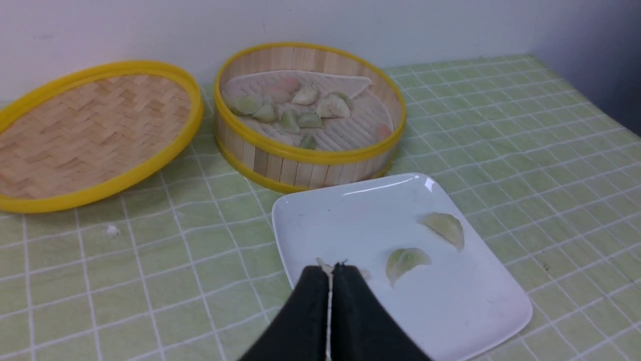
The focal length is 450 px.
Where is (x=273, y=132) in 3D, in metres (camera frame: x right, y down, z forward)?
(-0.062, -0.067, 0.567)

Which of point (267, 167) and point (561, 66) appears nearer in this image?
point (267, 167)

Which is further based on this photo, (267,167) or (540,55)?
(540,55)

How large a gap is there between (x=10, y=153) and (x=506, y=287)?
0.572 meters

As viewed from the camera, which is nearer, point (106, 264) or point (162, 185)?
point (106, 264)

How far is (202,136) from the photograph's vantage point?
23.82 inches

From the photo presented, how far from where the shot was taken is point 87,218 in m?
0.482

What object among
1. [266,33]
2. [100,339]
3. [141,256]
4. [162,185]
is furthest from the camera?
[266,33]

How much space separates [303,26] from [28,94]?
1.259 feet

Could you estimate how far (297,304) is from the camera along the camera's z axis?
0.305 ft

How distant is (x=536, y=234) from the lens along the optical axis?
576 millimetres

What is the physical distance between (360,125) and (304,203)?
0.159 metres

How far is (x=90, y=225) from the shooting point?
1.559 feet

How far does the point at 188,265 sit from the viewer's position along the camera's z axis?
45.9 centimetres

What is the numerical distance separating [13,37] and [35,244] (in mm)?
262

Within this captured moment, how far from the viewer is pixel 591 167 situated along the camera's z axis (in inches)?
28.05

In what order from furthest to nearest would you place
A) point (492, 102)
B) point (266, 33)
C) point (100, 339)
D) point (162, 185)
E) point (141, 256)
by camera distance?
point (492, 102), point (266, 33), point (162, 185), point (141, 256), point (100, 339)

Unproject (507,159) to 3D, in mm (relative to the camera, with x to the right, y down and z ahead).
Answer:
(280, -40, 687)

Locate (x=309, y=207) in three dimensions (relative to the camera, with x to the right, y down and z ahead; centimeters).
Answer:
(-1.5, 2.5, 52.6)

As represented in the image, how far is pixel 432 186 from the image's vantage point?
0.570 metres

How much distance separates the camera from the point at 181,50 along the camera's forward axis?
2.088ft

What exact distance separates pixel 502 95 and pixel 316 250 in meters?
0.543

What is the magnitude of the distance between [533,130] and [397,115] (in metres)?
0.297
